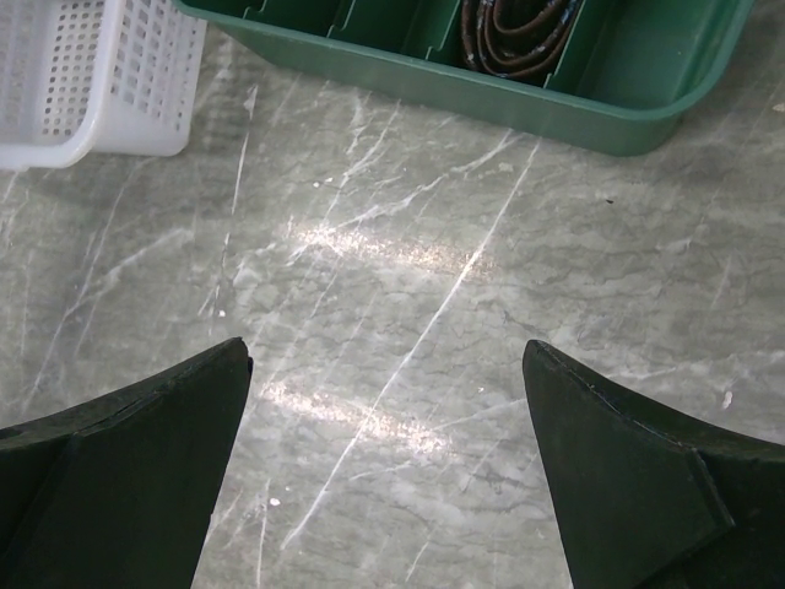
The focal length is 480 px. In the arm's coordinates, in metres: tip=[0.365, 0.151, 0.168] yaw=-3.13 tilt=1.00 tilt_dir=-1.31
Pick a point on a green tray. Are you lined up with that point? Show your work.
Green tray: pixel (642, 60)
Spot straight below the gripper: (490, 341)
Error right in the picture ~ 0.090 m
Error up in the picture ~ 0.159 m
Picture right, in the arm's axes = (cos(yaw), sin(yaw)) = (cos(-3.13), sin(-3.13)) = (-1.000, -0.012)
Picture up, in the arm's axes = (-sin(yaw), cos(yaw)) = (0.012, -1.000)
Move = error right * picture right + error up * picture up = 0.090 * (-1.000, -0.012) + 0.159 * (0.012, -1.000) = (-0.088, -0.160) m
New position = tip + move = (0.365, 0.151) + (-0.088, -0.160) = (0.277, -0.009) m
Distance to move = sqrt((-0.088)**2 + (-0.160)**2) = 0.183 m
Lined up (within 0.02 m)? 0.183 >= 0.02, so no
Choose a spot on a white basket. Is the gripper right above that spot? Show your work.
White basket: pixel (99, 74)
Spot straight below the gripper: (490, 341)
Error right in the picture ~ -0.197 m
Error up in the picture ~ 0.153 m
Picture right, in the arm's axes = (cos(yaw), sin(yaw)) = (cos(-3.13), sin(-3.13)) = (-1.000, -0.012)
Picture up, in the arm's axes = (-sin(yaw), cos(yaw)) = (0.012, -1.000)
Move = error right * picture right + error up * picture up = -0.197 * (-1.000, -0.012) + 0.153 * (0.012, -1.000) = (0.199, -0.151) m
New position = tip + move = (0.365, 0.151) + (0.199, -0.151) = (0.564, 0.000) m
Distance to move = sqrt(0.199**2 + (-0.151)**2) = 0.250 m
Lined up (within 0.02 m)? 0.250 >= 0.02, so no
